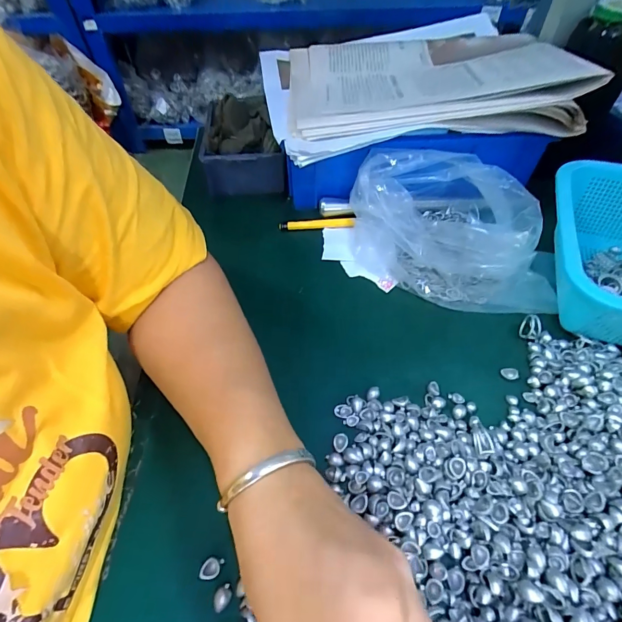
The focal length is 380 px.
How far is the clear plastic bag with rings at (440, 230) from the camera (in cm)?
36.3
